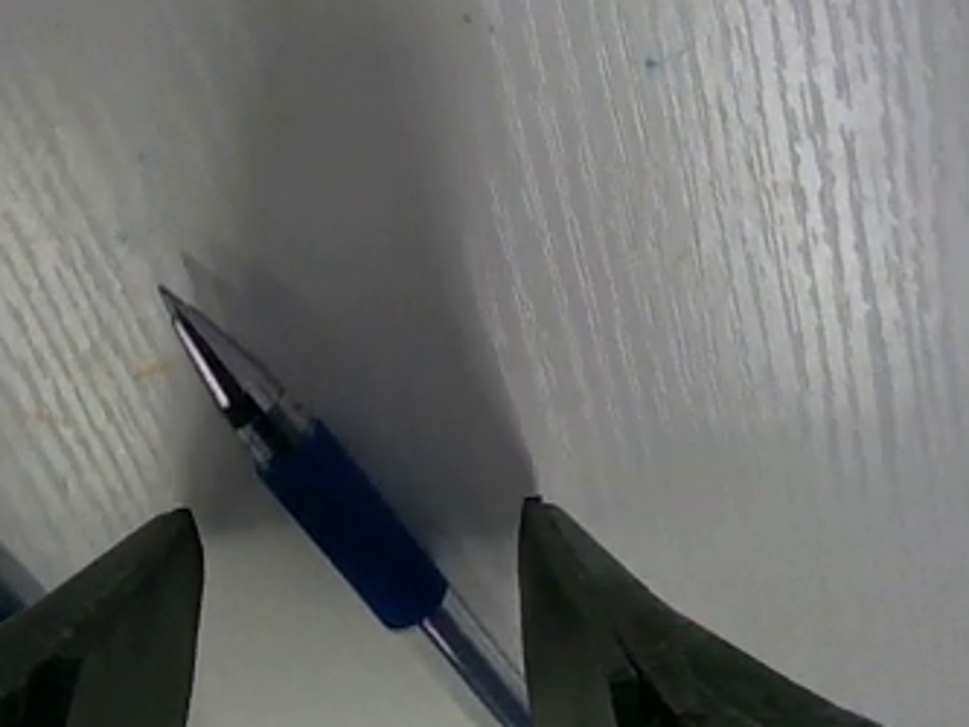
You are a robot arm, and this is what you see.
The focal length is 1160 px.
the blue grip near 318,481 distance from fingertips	9 millimeters
